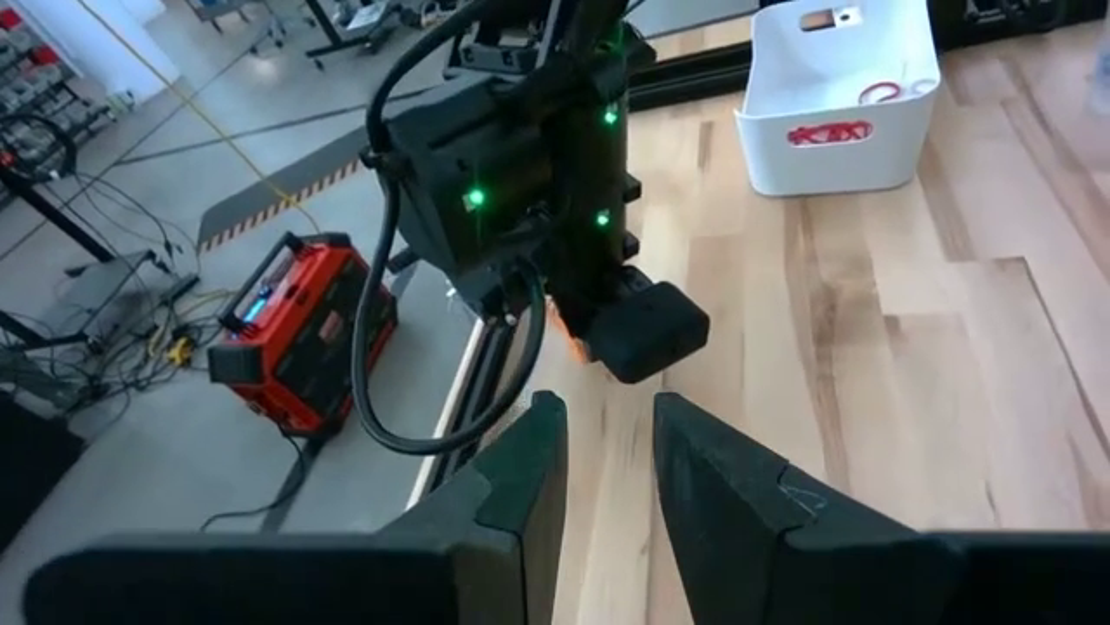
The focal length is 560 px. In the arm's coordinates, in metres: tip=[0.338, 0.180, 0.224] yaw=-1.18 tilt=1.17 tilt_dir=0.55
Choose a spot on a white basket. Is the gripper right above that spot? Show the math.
White basket: pixel (835, 113)
Where the gripper would land: below the picture
Error right in the picture ≈ 0.145 m
Error up in the picture ≈ 0.328 m
Picture right, in the arm's axes = (cos(yaw), sin(yaw)) = (cos(-1.18), sin(-1.18)) = (0.381, -0.925)
Picture up, in the arm's axes = (-sin(yaw), cos(yaw)) = (0.925, 0.381)
Move = error right · picture right + error up · picture up = 0.145 · (0.381, -0.925) + 0.328 · (0.925, 0.381) = (0.359, -0.009) m
Target = tip + move = (0.338, 0.180) + (0.359, -0.009) = (0.697, 0.171) m
Length of the move = √(0.359² + (-0.009)²) = 0.359 m
Lined up (within 0.02 m)? 0.359 ≥ 0.02, so no
